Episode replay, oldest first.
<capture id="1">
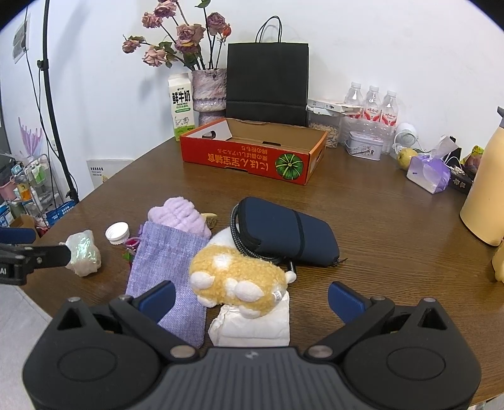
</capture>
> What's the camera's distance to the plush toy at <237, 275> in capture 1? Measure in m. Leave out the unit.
0.214
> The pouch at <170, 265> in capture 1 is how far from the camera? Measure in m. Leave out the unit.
0.259
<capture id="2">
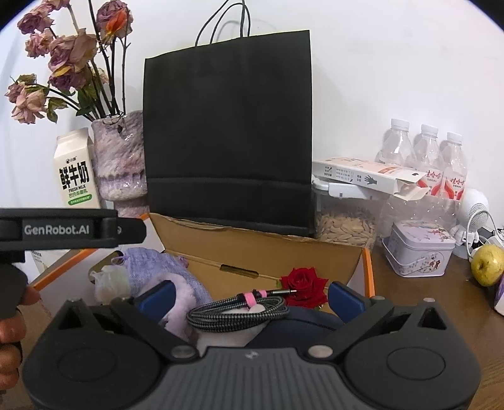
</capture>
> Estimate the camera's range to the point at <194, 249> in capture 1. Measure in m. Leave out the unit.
0.278
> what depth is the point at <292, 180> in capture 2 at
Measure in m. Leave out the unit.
0.288
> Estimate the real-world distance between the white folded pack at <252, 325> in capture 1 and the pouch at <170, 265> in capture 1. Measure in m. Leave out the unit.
0.116
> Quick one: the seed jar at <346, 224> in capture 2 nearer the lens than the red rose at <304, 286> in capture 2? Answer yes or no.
No
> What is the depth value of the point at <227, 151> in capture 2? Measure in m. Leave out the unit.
0.295
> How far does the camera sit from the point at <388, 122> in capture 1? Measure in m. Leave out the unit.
0.604
